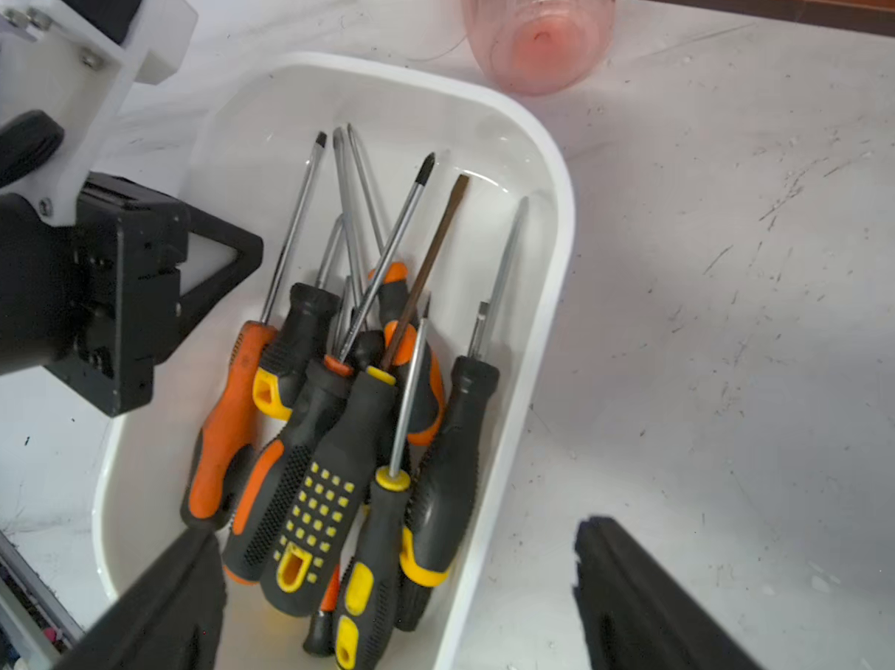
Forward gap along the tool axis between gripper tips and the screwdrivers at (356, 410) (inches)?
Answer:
3.8 in
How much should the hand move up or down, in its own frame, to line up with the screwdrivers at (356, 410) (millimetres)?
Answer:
53 mm down
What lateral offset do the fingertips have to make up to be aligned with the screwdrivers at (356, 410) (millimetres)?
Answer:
18 mm left
